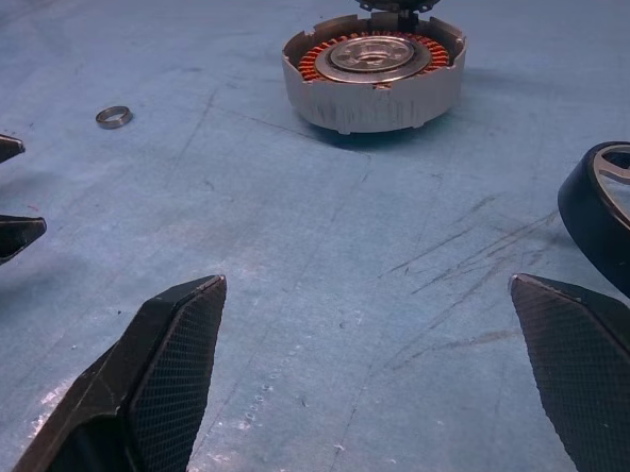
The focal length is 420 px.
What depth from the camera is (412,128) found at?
0.226 metres

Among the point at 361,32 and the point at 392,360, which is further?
the point at 361,32

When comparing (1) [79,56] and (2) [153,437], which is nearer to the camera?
(2) [153,437]

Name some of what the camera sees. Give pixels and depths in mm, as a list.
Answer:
- rotor [623,216]: 136 mm
- housing [371,72]: 212 mm

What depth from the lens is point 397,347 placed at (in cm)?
13.7

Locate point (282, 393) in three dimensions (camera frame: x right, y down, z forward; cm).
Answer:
(-1.0, 4.9, 13.0)

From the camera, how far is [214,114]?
258mm

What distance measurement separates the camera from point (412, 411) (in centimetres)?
12.2

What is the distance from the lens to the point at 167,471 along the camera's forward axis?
0.222ft

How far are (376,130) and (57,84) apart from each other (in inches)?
9.87

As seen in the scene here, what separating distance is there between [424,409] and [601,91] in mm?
221

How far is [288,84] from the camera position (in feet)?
0.740

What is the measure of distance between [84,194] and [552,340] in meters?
0.215

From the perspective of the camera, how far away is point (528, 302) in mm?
90

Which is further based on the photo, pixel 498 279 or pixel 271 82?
pixel 271 82

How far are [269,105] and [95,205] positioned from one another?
0.378 ft

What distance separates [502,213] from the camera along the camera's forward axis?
6.86 inches

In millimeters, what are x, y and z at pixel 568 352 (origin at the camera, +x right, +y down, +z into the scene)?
(47, 21, 76)
